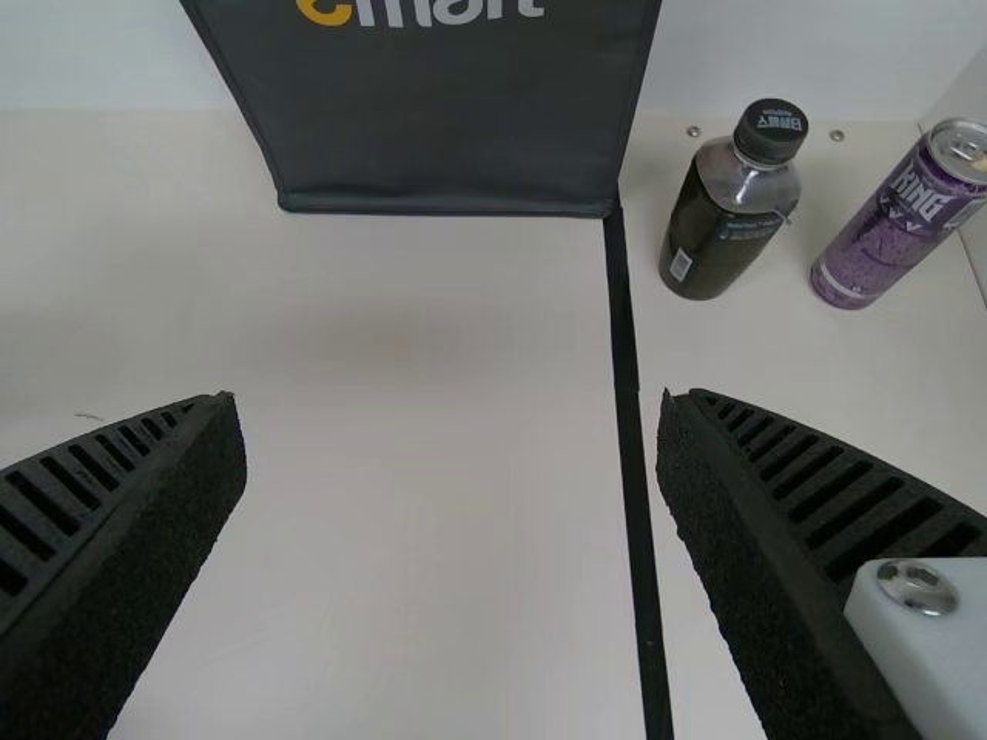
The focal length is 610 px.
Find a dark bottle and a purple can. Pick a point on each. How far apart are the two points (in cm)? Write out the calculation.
Dark bottle: pixel (733, 208), depth: about 39.7 cm
Purple can: pixel (910, 216), depth: about 40.2 cm
Difference in the image plane: about 12.2 cm
Depth difference = 40.2 - 39.7 = 0.5 cm
Total distance = sqrt(difference in the image plane^2 + depth difference^2) = sqrt(12.2^2 + 0.5^2) = 12.2 cm
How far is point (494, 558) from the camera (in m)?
0.420
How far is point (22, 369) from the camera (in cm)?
47.9
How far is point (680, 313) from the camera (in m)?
0.504
